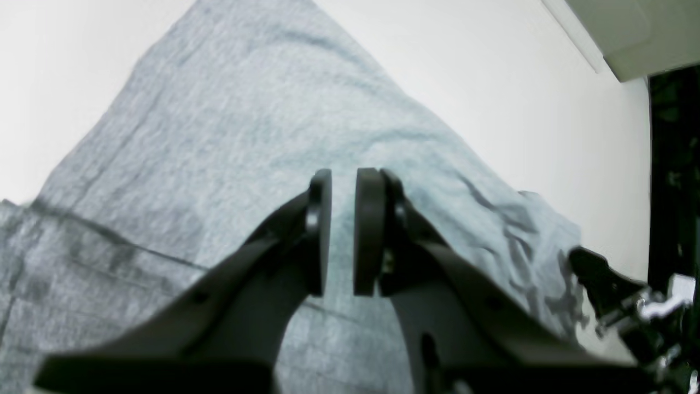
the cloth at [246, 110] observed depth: 9.7 in
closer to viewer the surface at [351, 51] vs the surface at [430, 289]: the surface at [430, 289]
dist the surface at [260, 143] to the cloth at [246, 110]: 1.1 in
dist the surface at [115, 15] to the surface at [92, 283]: 7.3 in
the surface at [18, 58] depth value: 7.1 in
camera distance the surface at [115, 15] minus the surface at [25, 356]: 1.2 in
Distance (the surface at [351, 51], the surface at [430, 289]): 11.2 in
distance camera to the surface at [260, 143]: 9.8 in
